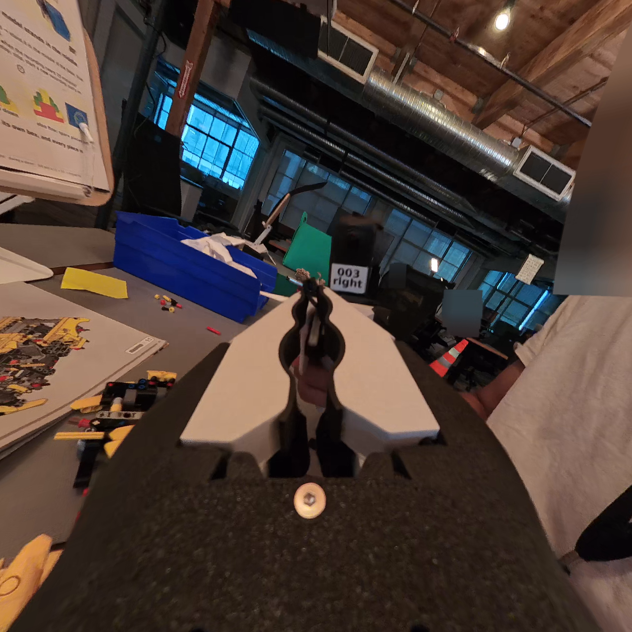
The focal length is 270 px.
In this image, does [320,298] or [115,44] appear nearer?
[320,298]

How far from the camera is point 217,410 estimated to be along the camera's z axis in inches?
2.79

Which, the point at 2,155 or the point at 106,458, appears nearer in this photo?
the point at 106,458

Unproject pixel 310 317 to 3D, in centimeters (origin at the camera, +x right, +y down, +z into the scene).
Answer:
(-0.3, 0.1, 14.6)

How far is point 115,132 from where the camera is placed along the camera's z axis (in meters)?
4.255

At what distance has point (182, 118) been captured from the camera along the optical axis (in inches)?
145.11

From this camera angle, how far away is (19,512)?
156 millimetres

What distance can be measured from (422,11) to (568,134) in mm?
2372

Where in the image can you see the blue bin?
(191, 266)

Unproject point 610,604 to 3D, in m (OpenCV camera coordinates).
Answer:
(0.209, 0.204, 0.188)

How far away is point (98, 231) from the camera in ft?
2.073

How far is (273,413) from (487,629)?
51 mm

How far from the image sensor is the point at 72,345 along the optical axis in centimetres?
28.5

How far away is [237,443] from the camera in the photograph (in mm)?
63

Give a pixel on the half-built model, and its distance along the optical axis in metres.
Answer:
(119,407), 0.218 metres

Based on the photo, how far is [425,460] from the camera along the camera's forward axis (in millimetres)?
60

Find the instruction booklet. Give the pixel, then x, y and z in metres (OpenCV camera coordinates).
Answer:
(68,355), at (-0.252, 0.041, 0.270)

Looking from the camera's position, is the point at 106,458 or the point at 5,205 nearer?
the point at 106,458

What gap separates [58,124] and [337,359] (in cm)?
46.2

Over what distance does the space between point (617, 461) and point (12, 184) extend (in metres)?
0.611
